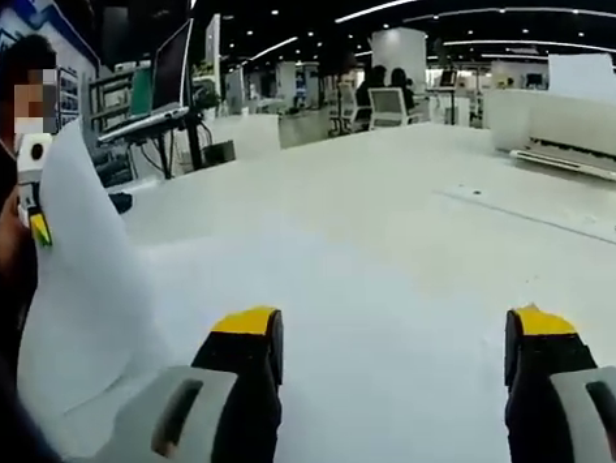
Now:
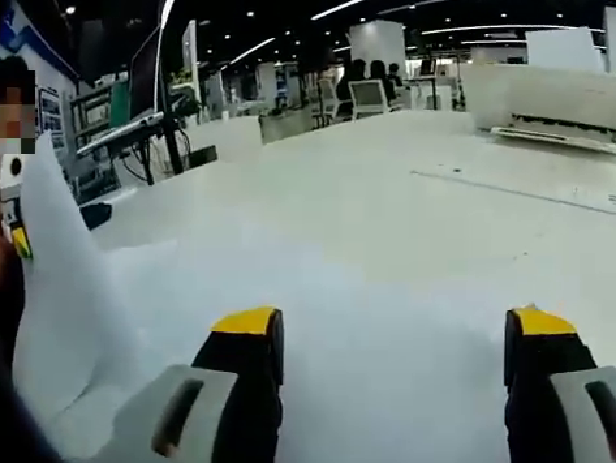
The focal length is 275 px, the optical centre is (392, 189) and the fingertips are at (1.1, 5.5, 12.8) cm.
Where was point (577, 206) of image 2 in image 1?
[585, 235]
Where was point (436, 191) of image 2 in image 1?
[452, 210]
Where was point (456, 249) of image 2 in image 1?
[468, 271]
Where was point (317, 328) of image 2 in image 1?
[321, 333]
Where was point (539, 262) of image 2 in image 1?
[546, 287]
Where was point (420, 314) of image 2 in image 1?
[430, 328]
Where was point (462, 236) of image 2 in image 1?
[475, 258]
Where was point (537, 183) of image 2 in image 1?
[549, 209]
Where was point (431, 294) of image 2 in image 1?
[442, 310]
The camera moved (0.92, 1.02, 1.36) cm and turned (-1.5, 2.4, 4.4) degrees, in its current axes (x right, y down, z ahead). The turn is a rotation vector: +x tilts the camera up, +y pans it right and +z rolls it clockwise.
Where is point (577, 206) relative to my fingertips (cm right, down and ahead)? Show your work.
Same point in image 1: (585, 235)
Lens distortion: too large to triangulate
Depth by eye: about 23.4 cm
Right of the camera: about 18.8 cm
Down from the camera: about 1.8 cm
From the fingertips = (right, down, depth) - fingertips = (18.8, 1.8, 23.4) - (1.1, 5.5, 12.8) = (17.7, -3.7, 10.6) cm
If I closed now, would that point be between the fingertips? no
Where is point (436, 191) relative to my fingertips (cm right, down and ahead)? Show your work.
Same point in image 1: (452, 210)
Lens distortion: small
Corrected for the turn = (452, 210) rotated by (1.5, -2.4, -4.4) degrees = (441, 198)
Shift in y = 198 - 191 = 7 px, too small to triangulate
Depth by eye: about 29.7 cm
Right of the camera = (x - centre x) * depth / focal length = (436 - 392) * 29.7 / 275 = 4.8 cm
Down from the camera = (y - centre y) * depth / focal length = (191 - 189) * 29.7 / 275 = 0.2 cm
From the fingertips = (right, down, depth) - fingertips = (4.8, 0.2, 29.7) - (1.1, 5.5, 12.8) = (3.7, -5.3, 16.9) cm
If I closed now, would that point be between the fingertips? no
